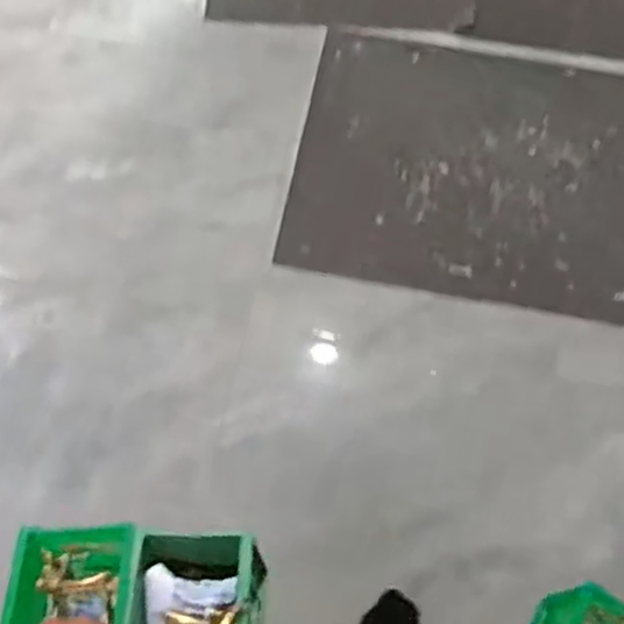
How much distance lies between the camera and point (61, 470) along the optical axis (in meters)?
1.489

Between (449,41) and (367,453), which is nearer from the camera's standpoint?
(367,453)

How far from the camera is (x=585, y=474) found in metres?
1.445

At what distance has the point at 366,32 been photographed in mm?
1891

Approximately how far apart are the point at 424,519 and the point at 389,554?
0.084m

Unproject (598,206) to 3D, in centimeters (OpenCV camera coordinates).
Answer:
(57.9, -20.6, 173.4)

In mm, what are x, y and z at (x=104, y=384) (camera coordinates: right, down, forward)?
(-392, 141, 1575)

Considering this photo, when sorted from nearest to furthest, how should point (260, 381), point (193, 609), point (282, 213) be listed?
point (193, 609) < point (260, 381) < point (282, 213)

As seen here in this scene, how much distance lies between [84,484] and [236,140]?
774 mm

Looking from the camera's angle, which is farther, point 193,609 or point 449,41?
point 449,41

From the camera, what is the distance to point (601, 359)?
1542 mm

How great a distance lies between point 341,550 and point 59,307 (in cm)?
72.8

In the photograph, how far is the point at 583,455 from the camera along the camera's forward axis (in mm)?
1460

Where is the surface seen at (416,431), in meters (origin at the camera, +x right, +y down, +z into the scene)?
(0.183, 0.213, 1.460)

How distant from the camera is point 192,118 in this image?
1814mm

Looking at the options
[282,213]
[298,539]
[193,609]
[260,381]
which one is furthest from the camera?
[282,213]

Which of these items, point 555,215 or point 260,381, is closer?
point 260,381

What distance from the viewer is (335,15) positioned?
1907 millimetres

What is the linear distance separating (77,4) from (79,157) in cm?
34.8

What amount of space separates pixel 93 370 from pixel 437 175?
786mm

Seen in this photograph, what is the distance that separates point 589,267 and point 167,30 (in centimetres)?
102.3

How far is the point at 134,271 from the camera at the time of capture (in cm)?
167.6

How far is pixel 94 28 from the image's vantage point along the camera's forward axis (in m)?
1.874
